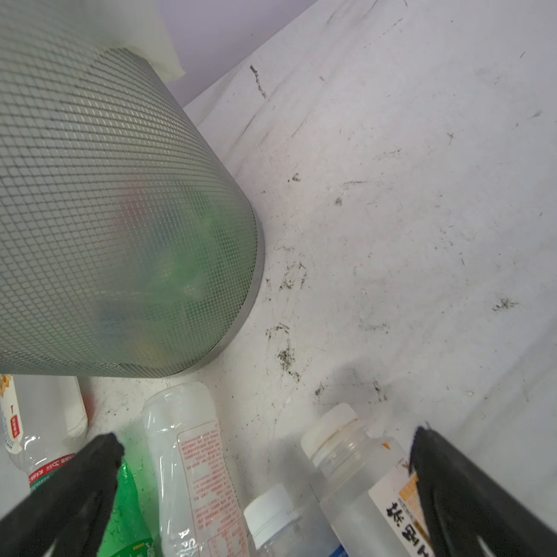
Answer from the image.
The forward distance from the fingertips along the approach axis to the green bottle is 0.06 meters.
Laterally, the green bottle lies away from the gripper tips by 0.10 meters left.
